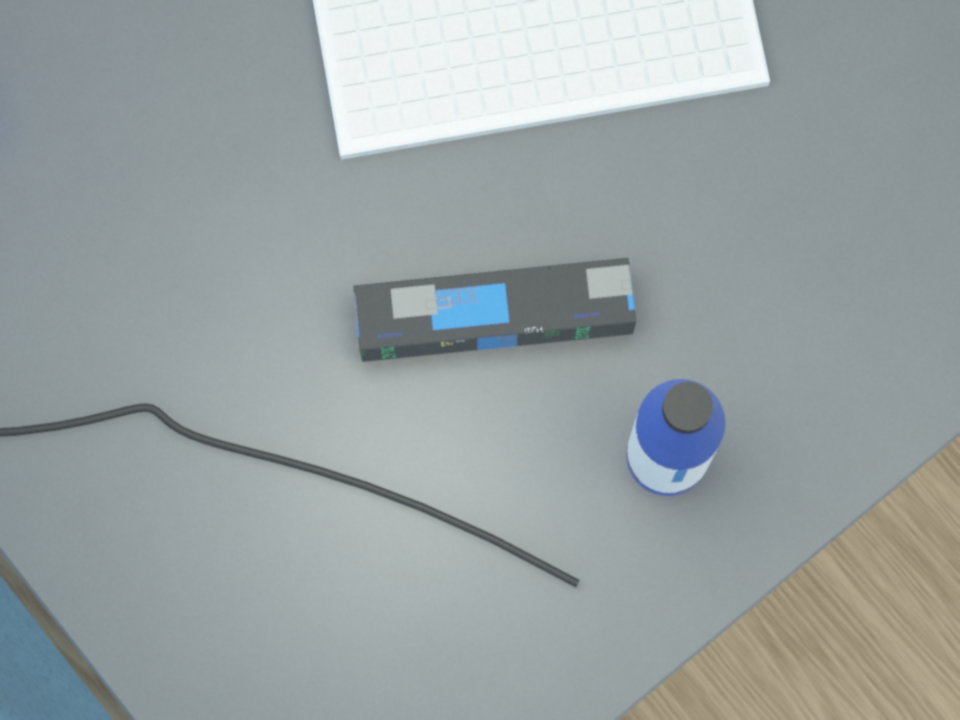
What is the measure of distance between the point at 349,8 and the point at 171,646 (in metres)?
0.456

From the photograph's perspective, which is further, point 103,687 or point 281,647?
point 103,687

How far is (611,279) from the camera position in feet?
5.384

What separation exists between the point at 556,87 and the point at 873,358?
285 millimetres

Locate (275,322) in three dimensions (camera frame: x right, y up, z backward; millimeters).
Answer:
(-139, 26, -1676)

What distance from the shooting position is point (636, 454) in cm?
158.4

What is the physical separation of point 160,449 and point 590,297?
1.008 feet

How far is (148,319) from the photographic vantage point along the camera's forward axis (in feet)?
5.500

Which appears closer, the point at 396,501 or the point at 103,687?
the point at 396,501

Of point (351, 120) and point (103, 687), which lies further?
point (103, 687)

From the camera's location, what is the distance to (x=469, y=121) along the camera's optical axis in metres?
1.690

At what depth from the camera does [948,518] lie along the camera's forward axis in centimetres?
259.9

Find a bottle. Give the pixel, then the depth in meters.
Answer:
[675,437], 1.505 meters

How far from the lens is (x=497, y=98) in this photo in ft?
5.547

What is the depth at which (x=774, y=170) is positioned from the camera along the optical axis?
1.697 m

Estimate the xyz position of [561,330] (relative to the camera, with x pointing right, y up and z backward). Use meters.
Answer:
(0.054, 0.020, -1.637)

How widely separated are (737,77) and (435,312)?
0.888 ft

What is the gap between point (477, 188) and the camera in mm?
1695
